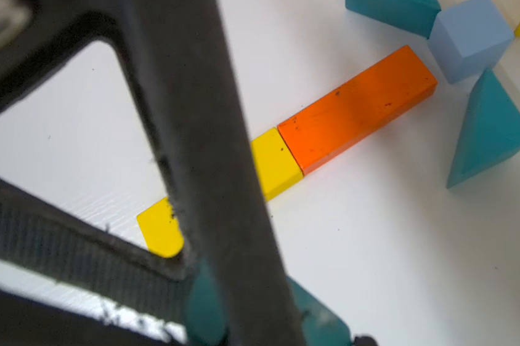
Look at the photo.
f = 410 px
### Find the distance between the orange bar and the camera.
The orange bar lies at roughly 0.237 metres from the camera.

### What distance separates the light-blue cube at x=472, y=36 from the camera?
The camera sees the light-blue cube at x=472, y=36 at a depth of 0.223 metres.

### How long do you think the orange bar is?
Based on the photo, the length of the orange bar is estimated at 0.090 metres.

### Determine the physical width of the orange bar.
The width across the orange bar works out to 0.031 metres.

